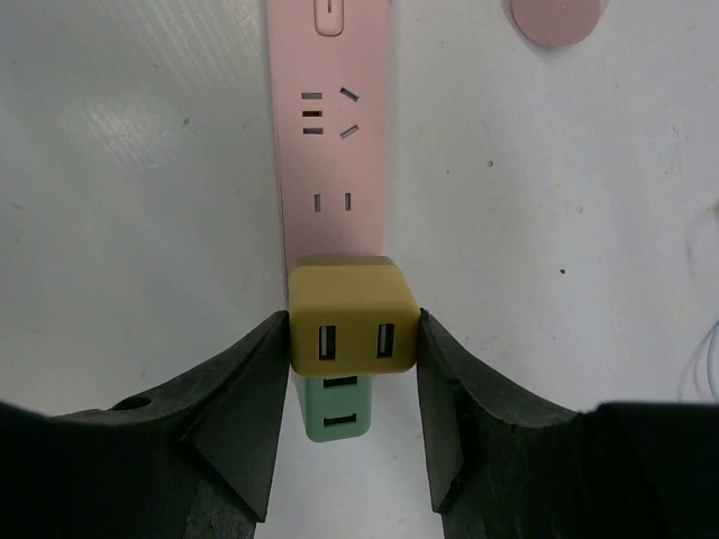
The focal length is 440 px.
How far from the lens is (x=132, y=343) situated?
0.213 metres

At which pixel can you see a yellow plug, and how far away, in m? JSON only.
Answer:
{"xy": [353, 317], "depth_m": 0.132}

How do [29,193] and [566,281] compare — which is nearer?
[29,193]

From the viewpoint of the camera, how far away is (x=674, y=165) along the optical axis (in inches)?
9.68

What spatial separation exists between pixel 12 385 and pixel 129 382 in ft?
0.166

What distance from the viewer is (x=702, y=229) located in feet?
0.881

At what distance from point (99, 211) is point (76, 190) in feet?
0.038

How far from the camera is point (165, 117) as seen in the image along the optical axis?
0.592 feet

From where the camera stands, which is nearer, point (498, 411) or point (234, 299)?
point (498, 411)

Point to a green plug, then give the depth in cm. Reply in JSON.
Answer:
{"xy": [337, 409], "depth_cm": 16.5}

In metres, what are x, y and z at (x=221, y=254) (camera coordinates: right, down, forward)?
(-0.069, -0.006, 0.207)

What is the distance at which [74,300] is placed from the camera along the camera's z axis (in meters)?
0.200

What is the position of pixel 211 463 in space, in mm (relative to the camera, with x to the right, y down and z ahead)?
(-26, 33, 73)

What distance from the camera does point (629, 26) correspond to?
8.25 inches

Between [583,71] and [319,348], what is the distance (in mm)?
187

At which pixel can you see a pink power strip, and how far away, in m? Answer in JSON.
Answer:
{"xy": [333, 146], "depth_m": 0.173}

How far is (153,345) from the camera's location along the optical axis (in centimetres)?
21.6

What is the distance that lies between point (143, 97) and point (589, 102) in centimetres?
20.7

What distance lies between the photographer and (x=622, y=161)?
0.237m

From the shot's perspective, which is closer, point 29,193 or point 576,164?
point 29,193
